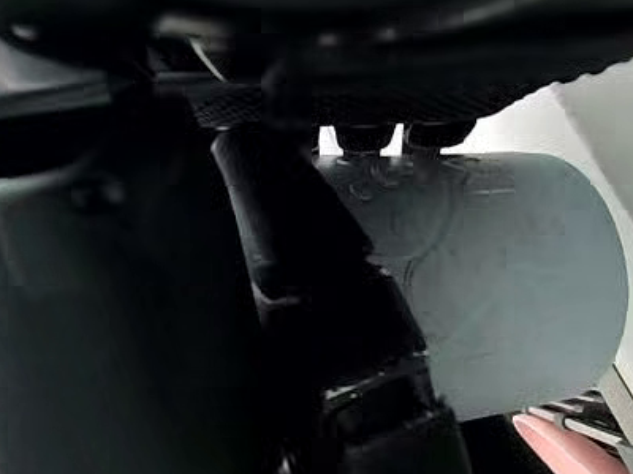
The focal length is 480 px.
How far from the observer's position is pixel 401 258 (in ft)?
0.298

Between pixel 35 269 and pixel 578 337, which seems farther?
pixel 578 337

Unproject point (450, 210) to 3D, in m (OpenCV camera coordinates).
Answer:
(0.027, -0.005, 0.096)

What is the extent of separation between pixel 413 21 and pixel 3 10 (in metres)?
0.040

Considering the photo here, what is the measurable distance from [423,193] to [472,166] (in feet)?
0.050

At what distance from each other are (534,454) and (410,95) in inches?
3.78

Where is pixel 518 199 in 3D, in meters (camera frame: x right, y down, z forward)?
(0.043, -0.008, 0.102)

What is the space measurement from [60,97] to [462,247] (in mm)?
72

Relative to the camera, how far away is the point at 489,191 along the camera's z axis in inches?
3.95

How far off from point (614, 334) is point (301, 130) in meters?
0.081

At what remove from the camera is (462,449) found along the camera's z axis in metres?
0.066

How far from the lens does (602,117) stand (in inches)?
6.69

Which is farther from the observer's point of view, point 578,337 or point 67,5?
point 578,337

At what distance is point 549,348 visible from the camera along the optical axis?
9.6 centimetres

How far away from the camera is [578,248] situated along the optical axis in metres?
0.103

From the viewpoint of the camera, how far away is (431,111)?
71 mm

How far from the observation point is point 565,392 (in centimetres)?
9.9

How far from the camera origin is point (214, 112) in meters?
0.080

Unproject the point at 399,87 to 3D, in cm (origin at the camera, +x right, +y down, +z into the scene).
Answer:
(1.0, -1.9, 6.1)

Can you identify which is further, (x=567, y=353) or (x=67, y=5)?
(x=567, y=353)
